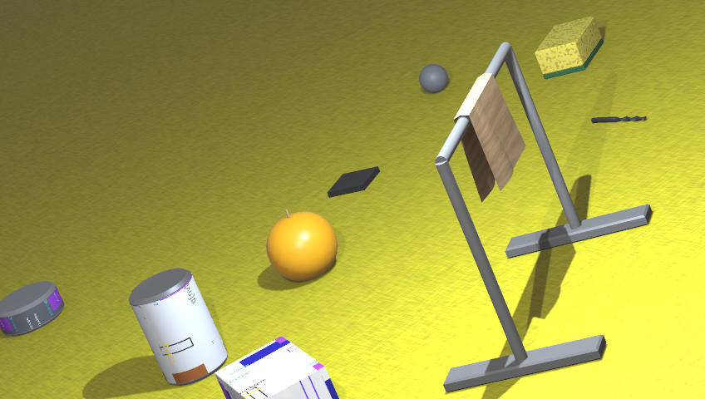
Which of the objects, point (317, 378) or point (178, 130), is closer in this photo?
point (317, 378)

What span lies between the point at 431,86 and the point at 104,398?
74.8 cm

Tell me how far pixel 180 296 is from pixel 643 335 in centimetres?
54.3

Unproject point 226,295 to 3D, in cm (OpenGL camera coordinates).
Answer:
(-14.9, -11.4, -257.5)

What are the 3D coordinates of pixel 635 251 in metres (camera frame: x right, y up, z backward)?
(0.290, -0.053, -2.229)

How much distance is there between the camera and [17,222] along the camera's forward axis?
318.8 cm

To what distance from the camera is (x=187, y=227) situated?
2862 millimetres

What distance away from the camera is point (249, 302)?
252.5cm

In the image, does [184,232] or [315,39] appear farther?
[315,39]

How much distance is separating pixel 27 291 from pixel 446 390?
0.84 m

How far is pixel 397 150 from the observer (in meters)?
2.81

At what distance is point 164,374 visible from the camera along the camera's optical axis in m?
2.38

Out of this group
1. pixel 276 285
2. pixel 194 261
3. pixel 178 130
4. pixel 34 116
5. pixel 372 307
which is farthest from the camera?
pixel 34 116

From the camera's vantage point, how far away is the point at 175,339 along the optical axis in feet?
7.70

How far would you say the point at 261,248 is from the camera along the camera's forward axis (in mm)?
2677

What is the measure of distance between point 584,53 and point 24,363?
0.82m

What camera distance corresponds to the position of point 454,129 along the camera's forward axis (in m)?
2.06
